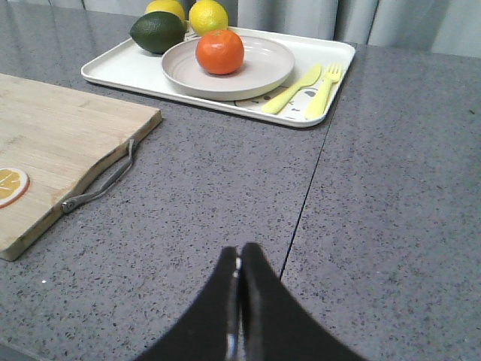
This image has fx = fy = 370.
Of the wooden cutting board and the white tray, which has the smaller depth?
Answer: the wooden cutting board
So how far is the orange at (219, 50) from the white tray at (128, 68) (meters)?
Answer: 0.165 meters
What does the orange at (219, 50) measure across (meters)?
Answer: 0.070 meters
